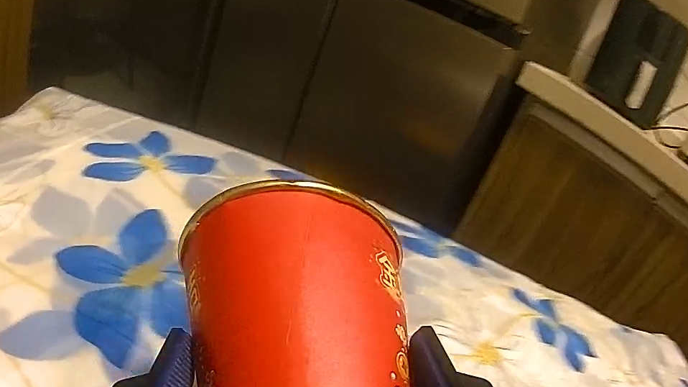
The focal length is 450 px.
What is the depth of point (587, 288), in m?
0.730
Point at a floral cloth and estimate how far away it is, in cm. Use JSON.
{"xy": [3, 278], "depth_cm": 18.7}
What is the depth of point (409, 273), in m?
0.309
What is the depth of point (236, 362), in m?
0.097
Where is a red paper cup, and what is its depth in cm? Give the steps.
Location: (290, 268)
Opposite edges: (195, 365), (406, 336)
Apparent span = sqrt((406 - 195)**2 + (365 - 336)**2) = 213 px
Physical span ~ 5.3 cm
Depth = focal length * physical span / apparent span = 450 * 5.3 / 213 = 11.2 cm
